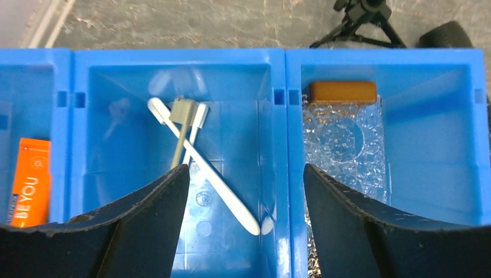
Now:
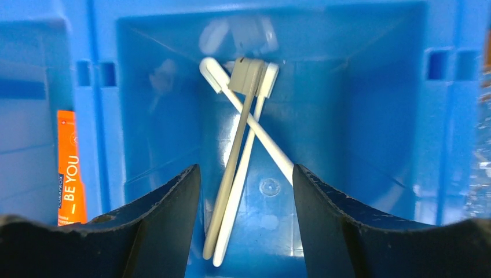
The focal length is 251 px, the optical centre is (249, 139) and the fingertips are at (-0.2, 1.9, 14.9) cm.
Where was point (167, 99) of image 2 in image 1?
[121, 127]
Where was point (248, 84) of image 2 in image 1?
[183, 116]
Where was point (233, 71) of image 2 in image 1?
[172, 107]
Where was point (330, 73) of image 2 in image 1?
[245, 111]
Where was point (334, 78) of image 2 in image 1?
[248, 114]
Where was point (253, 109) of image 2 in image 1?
[189, 135]
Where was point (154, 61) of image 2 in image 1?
[114, 97]
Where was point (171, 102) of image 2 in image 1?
[124, 129]
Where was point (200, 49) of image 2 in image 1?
[149, 91]
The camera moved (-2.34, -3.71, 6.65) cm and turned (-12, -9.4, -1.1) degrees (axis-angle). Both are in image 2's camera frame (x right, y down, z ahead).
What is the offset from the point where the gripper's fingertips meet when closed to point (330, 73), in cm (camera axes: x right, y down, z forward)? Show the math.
Match in image 1: (245, 111)
Lens distortion: small
Corrected for the turn = (245, 111) rotated by (12, 9.4, 1.1) degrees = (289, 55)
Shift in x = 289 - 330 = -41 px
Pixels from centre = 289 - 249 = 40 px
Depth = (focal length * move right - pixels from centre * move ahead) / shift = (251 * (-2.34) - 40 * 6.65) / (-41) = (-587.34 - 266) / (-41) = -853.34 / (-41) = 20.8 cm
Right of the camera = (x - centre x) * depth / focal length = (330 - 249) * 20.8 / 251 = 6.7 cm
Down from the camera = (y - centre y) * depth / focal length = (73 - 139) * 20.8 / 251 = -5.5 cm
From the fingertips = (right, down, depth) - fingertips = (6.7, -5.5, 20.8) - (-0.2, 1.9, 14.9) = (6.9, -7.4, 5.9) cm
Between the fingers? no
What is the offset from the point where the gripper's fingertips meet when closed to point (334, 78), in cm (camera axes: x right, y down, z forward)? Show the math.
Match in image 1: (248, 114)
Lens distortion: small
Corrected for the turn = (248, 114) rotated by (12, 9.4, 1.1) degrees = (292, 59)
Shift in x = 292 - 334 = -42 px
Pixels from centre = 292 - 249 = 43 px
Depth = (focal length * move right - pixels from centre * move ahead) / shift = (251 * (-2.34) - 43 * 6.65) / (-42) = (-587.34 - 285.95) / (-42) = -873.29 / (-42) = 20.8 cm
Right of the camera = (x - centre x) * depth / focal length = (334 - 249) * 20.8 / 251 = 7.0 cm
Down from the camera = (y - centre y) * depth / focal length = (78 - 139) * 20.8 / 251 = -5.1 cm
From the fingertips = (right, down, depth) - fingertips = (7.0, -5.1, 20.8) - (-0.2, 1.9, 14.9) = (7.2, -7.0, 5.9) cm
Between the fingers? no
